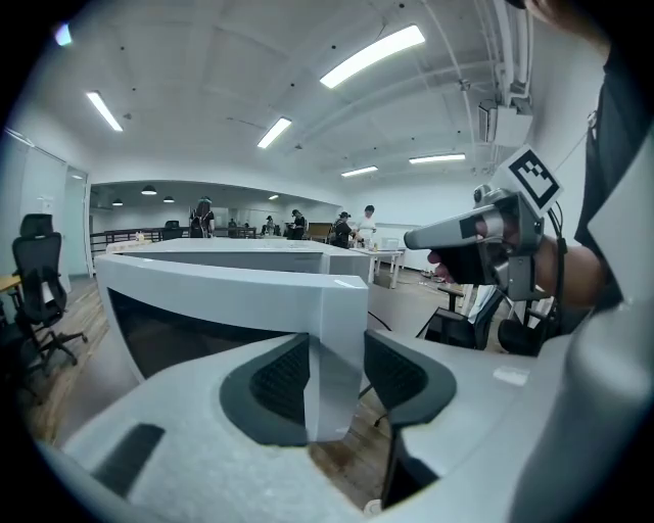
From the camera, how far is the spot at pixel (446, 179), in feet? A rough figure will do. Just the number.
=> 12
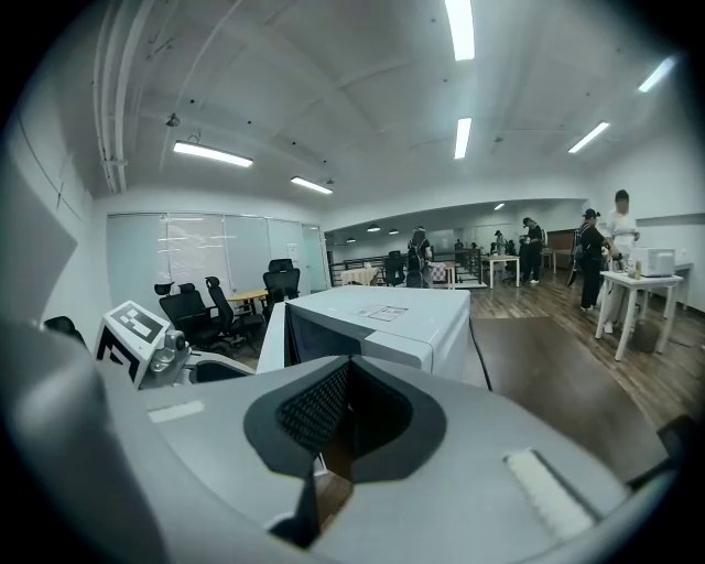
From the camera, how far is the spot at pixel (241, 286), in feet? A rough figure will do. Just the number.
=> 10
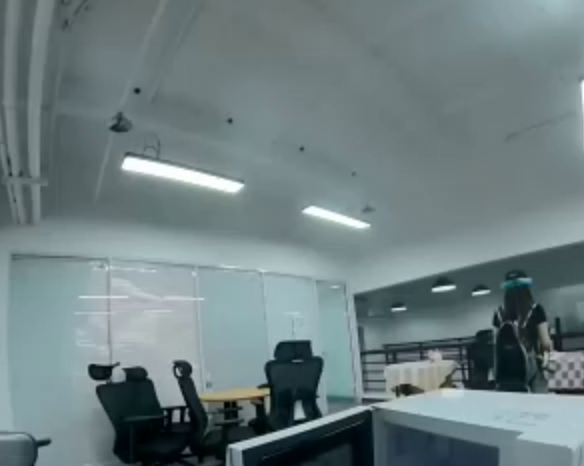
From the camera, how far is the microwave at (507, 455), in feet? A rough figure will do. Just the number.
=> 1
